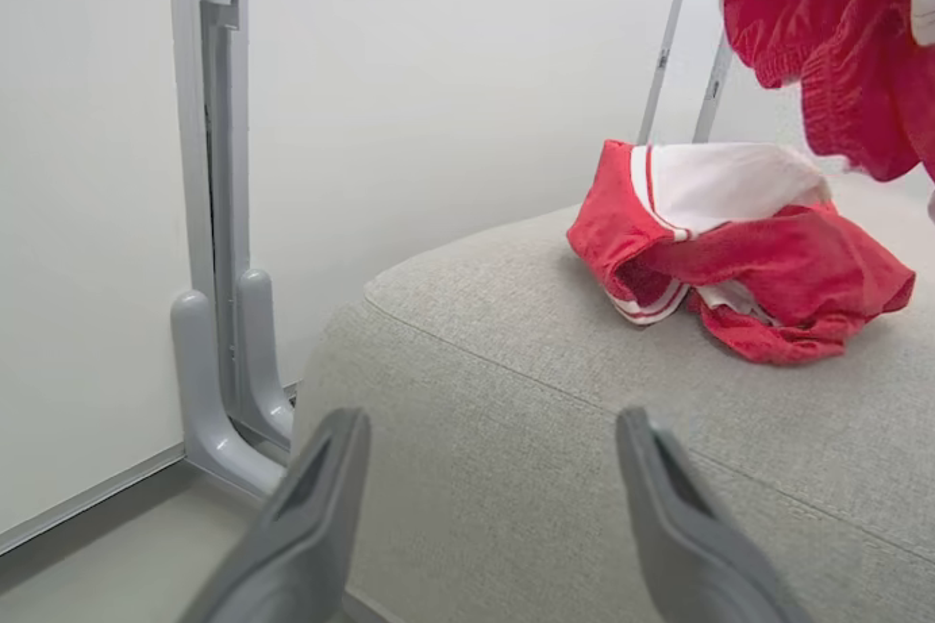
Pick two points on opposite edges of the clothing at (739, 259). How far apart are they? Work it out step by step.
True size ≈ 12.2 cm
Edge pixels: (715, 335), (776, 145)
Size in the image = sqrt((776 - 715)^2 + (335 - 145)^2) = 200 px
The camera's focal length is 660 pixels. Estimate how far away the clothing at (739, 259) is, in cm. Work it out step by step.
Distance = focal length * true size / size in the image = 660 * 12.2 / 200 = 40.3 cm
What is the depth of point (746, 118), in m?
1.392
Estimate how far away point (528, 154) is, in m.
1.095
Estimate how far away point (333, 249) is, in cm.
78.0
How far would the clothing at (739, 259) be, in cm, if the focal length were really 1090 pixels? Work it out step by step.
Distance = focal length * true size / size in the image = 1090 * 12.2 / 200 = 66.5 cm
